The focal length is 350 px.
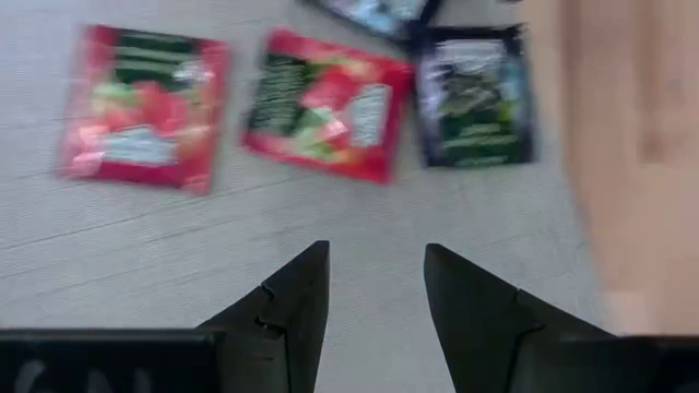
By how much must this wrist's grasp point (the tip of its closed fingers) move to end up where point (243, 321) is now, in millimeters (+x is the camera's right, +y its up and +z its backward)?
(-28, -1, 50)

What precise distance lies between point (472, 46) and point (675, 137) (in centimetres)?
12.2

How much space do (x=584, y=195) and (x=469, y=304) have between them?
0.145 meters

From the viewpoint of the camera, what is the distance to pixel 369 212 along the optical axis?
173mm

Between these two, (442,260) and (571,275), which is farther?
(571,275)

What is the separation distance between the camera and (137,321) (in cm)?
16.0

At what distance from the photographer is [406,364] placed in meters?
0.167

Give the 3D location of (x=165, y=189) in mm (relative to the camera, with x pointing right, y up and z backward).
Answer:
(-89, 5, -167)

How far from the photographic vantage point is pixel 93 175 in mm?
164

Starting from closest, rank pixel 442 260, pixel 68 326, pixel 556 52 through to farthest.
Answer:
1. pixel 442 260
2. pixel 68 326
3. pixel 556 52

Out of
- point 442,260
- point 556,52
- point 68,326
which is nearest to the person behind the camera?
point 442,260

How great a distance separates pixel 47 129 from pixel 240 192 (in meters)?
0.096

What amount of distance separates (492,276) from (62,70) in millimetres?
209

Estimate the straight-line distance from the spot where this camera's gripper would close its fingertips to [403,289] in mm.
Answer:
67

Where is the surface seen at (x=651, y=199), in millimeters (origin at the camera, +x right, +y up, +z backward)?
(159, 1, -186)

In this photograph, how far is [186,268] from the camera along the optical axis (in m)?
0.164

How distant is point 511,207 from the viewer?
0.179 m

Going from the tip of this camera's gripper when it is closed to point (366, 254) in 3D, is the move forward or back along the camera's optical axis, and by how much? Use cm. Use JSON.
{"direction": "forward", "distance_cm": 6.1}

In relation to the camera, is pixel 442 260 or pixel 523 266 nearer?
pixel 442 260

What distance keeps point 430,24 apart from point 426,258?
138 millimetres

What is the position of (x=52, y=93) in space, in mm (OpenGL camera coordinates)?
(-143, 51, -167)

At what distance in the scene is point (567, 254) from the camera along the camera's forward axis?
17.8 centimetres

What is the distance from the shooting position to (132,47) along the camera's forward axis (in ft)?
0.561

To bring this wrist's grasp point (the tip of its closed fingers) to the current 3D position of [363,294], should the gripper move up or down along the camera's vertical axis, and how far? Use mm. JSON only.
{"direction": "down", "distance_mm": 26}

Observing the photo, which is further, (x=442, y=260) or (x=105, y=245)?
(x=105, y=245)

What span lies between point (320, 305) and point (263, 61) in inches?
5.35

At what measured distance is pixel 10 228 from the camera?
0.525 feet
